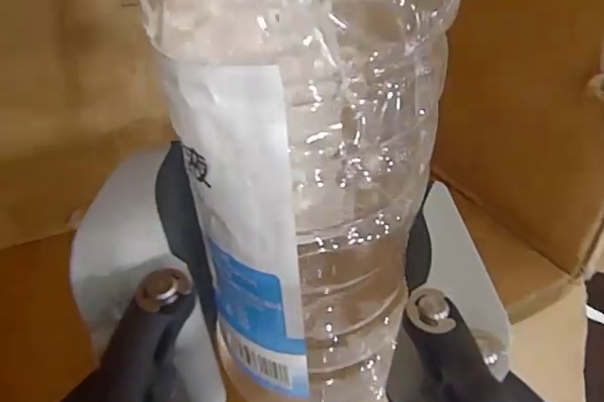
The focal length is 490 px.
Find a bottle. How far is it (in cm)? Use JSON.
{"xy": [304, 60], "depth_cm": 7.8}
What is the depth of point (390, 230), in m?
0.105
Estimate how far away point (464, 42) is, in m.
0.261
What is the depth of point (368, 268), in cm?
10.7
